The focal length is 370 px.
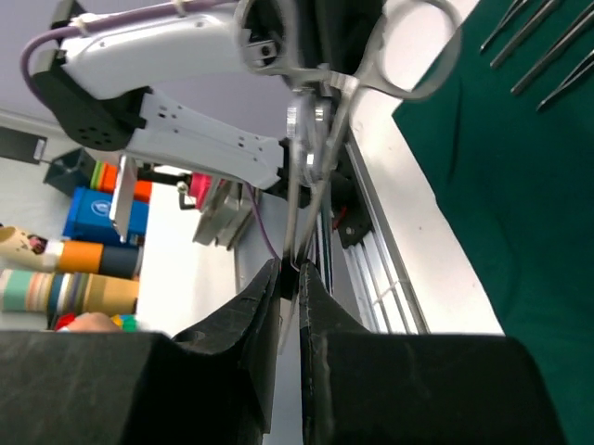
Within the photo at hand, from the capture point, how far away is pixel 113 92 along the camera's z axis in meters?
0.35

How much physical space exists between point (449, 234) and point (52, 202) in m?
3.11

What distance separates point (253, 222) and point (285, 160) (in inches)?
20.10

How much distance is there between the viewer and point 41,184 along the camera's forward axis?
2.76 m

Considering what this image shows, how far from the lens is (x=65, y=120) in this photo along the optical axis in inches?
14.45

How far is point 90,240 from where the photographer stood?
2.68m

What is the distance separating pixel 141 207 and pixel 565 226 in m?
3.02

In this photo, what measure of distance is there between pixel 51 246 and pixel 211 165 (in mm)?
2471

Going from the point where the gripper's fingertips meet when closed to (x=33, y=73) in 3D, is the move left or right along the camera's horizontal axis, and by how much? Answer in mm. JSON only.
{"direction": "left", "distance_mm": 231}

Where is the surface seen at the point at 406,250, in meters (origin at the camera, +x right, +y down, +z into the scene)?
(0.133, 0.039, 0.474)

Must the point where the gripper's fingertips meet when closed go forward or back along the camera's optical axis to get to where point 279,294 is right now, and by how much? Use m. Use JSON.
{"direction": "back", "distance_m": 0.039}

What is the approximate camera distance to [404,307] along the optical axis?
0.46 m

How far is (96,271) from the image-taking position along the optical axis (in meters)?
2.52

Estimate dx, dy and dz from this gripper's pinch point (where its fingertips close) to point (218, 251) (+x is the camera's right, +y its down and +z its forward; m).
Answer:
(-0.299, 0.093, 1.150)

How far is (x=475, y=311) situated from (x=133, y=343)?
39.6 cm

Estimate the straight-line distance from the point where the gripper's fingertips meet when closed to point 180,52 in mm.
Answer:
254

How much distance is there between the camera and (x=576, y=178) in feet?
1.00

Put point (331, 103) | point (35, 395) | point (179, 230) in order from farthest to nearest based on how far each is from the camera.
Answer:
point (179, 230)
point (331, 103)
point (35, 395)

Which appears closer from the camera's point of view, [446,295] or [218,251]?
[446,295]

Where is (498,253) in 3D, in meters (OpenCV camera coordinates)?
(0.190, 0.032, 0.355)

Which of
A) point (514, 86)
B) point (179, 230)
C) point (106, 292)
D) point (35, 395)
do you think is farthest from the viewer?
point (106, 292)

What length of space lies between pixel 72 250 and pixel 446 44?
2.70 m

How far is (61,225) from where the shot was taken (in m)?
2.69

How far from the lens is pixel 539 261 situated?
320mm

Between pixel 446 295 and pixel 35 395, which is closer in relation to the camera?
pixel 35 395

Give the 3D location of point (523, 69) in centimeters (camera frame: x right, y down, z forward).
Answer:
(22.4, -15.5, 36.9)

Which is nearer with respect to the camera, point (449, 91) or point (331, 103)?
point (331, 103)
